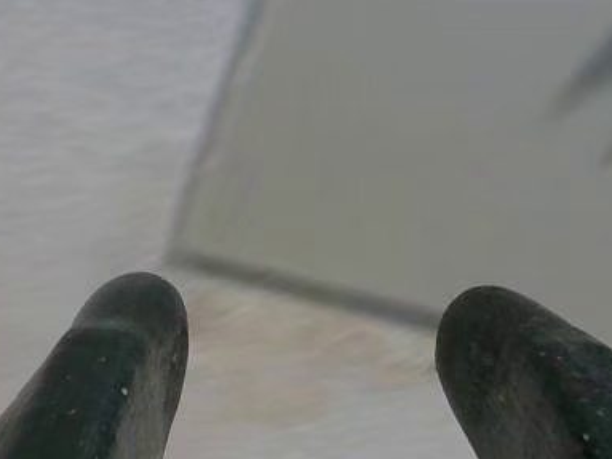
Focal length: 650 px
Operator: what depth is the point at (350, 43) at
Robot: roughly 15.4 cm
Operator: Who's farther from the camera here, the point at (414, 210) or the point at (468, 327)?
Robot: the point at (414, 210)
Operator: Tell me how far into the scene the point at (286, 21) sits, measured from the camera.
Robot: roughly 15.0 cm
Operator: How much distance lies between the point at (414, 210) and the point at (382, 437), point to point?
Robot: roughly 8.3 cm
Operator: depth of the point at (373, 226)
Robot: roughly 17.6 cm
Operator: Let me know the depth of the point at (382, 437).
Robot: roughly 21.3 cm
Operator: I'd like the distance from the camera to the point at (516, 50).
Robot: roughly 15.9 cm
